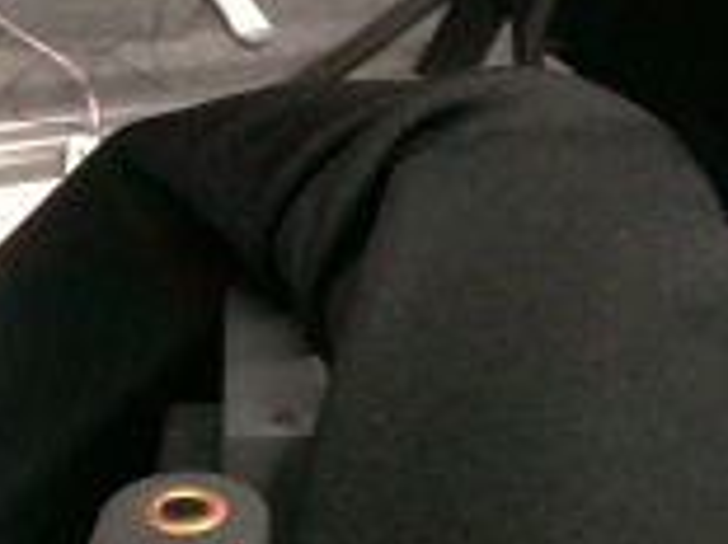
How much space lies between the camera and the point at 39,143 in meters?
1.472

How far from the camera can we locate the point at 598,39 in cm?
180.1

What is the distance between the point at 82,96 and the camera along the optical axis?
5.198 feet

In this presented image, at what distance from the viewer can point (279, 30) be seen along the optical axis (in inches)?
74.12

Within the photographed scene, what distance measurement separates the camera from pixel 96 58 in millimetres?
1649

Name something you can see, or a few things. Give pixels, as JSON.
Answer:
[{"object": "cloth", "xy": [580, 499]}]

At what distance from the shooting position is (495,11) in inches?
69.12

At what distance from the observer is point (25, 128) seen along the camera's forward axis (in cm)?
147.5
